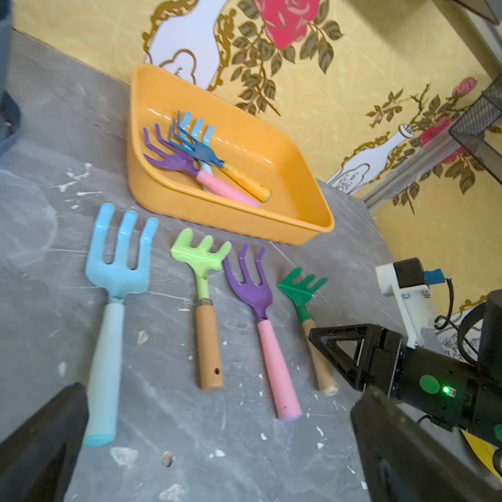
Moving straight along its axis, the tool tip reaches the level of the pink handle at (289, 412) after 125 mm.
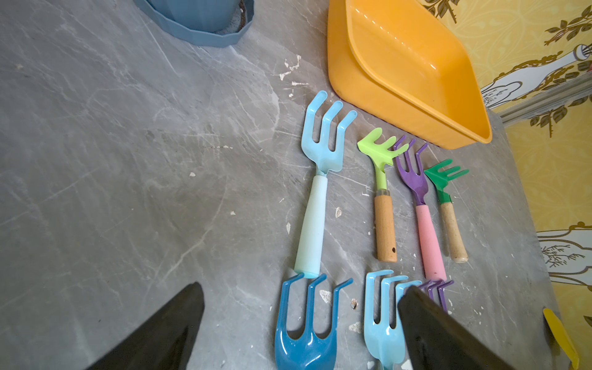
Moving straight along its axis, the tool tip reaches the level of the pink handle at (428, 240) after 168 mm.
